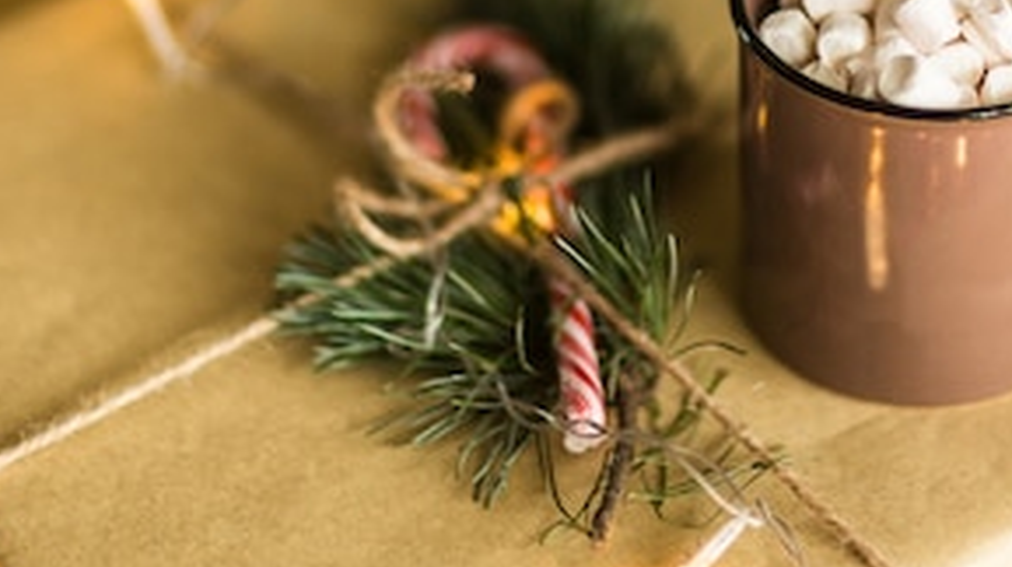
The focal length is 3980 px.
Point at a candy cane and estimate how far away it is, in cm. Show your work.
Pixel: (562, 299)
Opposite edges: (456, 29), (600, 442)
Apparent span = sqrt((600 - 456)**2 + (442 - 29)**2) = 437 px
True span ~ 9.8 cm
Distance = focal length * true span / apparent span = 3980 * 9.8 / 437 = 89.3 cm
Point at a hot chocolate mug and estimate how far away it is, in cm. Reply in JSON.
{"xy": [950, 197], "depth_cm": 85.7}
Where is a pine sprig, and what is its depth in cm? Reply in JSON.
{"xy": [502, 278], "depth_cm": 91.2}
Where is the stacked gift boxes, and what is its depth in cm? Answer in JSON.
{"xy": [369, 540], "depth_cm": 86.7}
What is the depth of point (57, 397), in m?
0.902
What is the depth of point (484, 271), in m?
0.912
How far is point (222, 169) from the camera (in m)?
0.968
